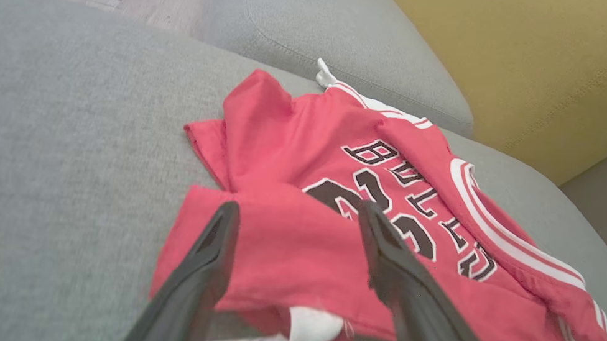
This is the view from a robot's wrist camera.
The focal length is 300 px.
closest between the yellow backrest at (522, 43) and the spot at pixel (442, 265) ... spot at pixel (442, 265)
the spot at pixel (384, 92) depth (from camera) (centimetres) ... 54.5
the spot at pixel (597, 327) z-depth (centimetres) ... 18.9
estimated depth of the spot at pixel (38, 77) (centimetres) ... 17.0
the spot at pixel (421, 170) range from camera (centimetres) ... 27.5
